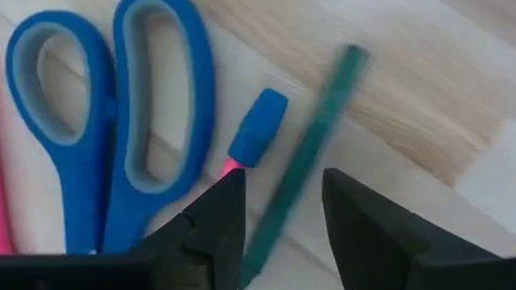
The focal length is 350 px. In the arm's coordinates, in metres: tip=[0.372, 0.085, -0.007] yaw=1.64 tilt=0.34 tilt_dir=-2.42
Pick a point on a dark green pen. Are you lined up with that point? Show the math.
Dark green pen: pixel (300, 169)
Spot straight below the gripper: (288, 177)
Gap right in the image ≈ 0.004 m
Gap up in the image ≈ 0.003 m
Image right, in the arm's axes = (cos(yaw), sin(yaw)) = (cos(1.64), sin(1.64)) = (-0.069, 0.998)
Image up, in the arm's axes = (-sin(yaw), cos(yaw)) = (-0.998, -0.069)
Move = gap right × image right + gap up × image up = 0.004 × (-0.069, 0.998) + 0.003 × (-0.998, -0.069) = (-0.003, 0.004) m
New position = tip + move = (0.372, 0.085) + (-0.003, 0.004) = (0.369, 0.089) m
Distance to move = √((-0.003)² + 0.004²) = 0.005 m
Lined up (within 0.02 m)? 0.005 < 0.02, so yes
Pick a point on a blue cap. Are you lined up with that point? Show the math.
Blue cap: pixel (256, 129)
Spot straight below the gripper: (288, 177)
Gap right in the image ≈ -0.009 m
Gap up in the image ≈ 0.016 m
Image right, in the arm's axes = (cos(yaw), sin(yaw)) = (cos(1.64), sin(1.64)) = (-0.069, 0.998)
Image up, in the arm's axes = (-sin(yaw), cos(yaw)) = (-0.998, -0.069)
Move = gap right × image right + gap up × image up = -0.009 × (-0.069, 0.998) + 0.016 × (-0.998, -0.069) = (-0.015, -0.010) m
New position = tip + move = (0.372, 0.085) + (-0.015, -0.010) = (0.357, 0.075) m
Distance to move = √((-0.015)² + (-0.010)²) = 0.018 m
Lined up (within 0.02 m)? 0.018 < 0.02, so yes
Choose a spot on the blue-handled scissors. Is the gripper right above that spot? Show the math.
Blue-handled scissors: pixel (110, 120)
Spot straight below the gripper: (288, 177)
Gap right in the image ≈ -0.060 m
Gap up in the image ≈ 0.018 m
Image right, in the arm's axes = (cos(yaw), sin(yaw)) = (cos(1.64), sin(1.64)) = (-0.069, 0.998)
Image up, in the arm's axes = (-sin(yaw), cos(yaw)) = (-0.998, -0.069)
Move = gap right × image right + gap up × image up = -0.060 × (-0.069, 0.998) + 0.018 × (-0.998, -0.069) = (-0.014, -0.061) m
New position = tip + move = (0.372, 0.085) + (-0.014, -0.061) = (0.358, 0.024) m
Distance to move = √((-0.014)² + (-0.061)²) = 0.063 m
Lined up (within 0.02 m)? 0.063 ≥ 0.02, so no
